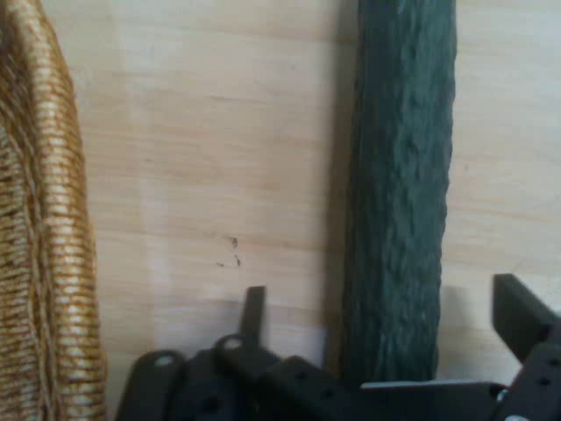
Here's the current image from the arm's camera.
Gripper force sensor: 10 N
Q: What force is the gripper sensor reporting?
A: 10 N
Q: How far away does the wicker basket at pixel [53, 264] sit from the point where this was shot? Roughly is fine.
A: Somewhere near 0.14 meters.
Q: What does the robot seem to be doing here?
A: Reaching to grasp the long green object
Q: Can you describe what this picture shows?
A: A long dark green object that looks like a cucumber lies on a light wooden surface between black gripper fingers, with the edge of a woven basket on the left.
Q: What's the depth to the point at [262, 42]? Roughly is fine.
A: Close to 0.25 meters.
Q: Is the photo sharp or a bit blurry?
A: A bit blurry
